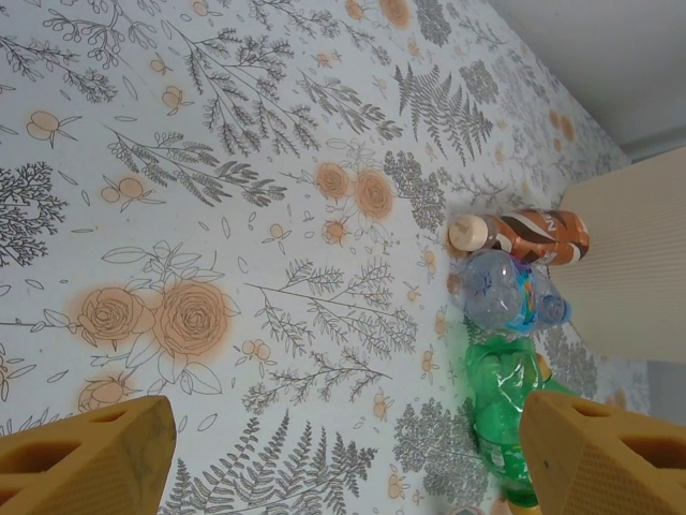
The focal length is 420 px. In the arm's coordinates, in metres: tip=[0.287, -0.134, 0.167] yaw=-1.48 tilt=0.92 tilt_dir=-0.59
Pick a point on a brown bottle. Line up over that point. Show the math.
Brown bottle: pixel (525, 233)
Going straight down, the gripper lands at: (150, 382)
Offset right in the image ≈ 0.309 m
Offset up in the image ≈ 0.119 m
Image right, in the arm's axes = (cos(yaw), sin(yaw)) = (cos(-1.48), sin(-1.48)) = (0.091, -0.996)
Image up, in the arm's axes = (-sin(yaw), cos(yaw)) = (0.996, 0.091)
Move = offset right × image right + offset up × image up = 0.309 × (0.091, -0.996) + 0.119 × (0.996, 0.091) = (0.147, -0.297) m
Goal = tip + move = (0.287, -0.134) + (0.147, -0.297) = (0.434, -0.431) m
Distance to move = √(0.147² + (-0.297)²) = 0.331 m
Lined up to begin with (within 0.02 m)? 0.331 ≥ 0.02, so no
